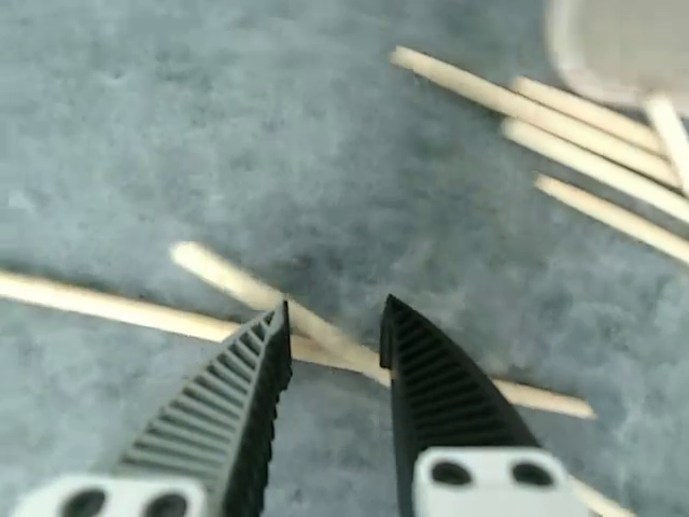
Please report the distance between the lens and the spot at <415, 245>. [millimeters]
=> I'd estimate 133 millimeters.
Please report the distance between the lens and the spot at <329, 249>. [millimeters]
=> I'd estimate 132 millimeters.
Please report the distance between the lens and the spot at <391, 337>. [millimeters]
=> I'd estimate 114 millimeters.
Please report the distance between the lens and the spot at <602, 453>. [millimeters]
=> I'd estimate 148 millimeters.
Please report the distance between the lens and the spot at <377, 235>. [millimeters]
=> I'd estimate 132 millimeters.
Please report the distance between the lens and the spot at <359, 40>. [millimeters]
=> I'd estimate 125 millimeters.
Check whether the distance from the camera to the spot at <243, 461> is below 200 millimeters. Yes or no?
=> yes
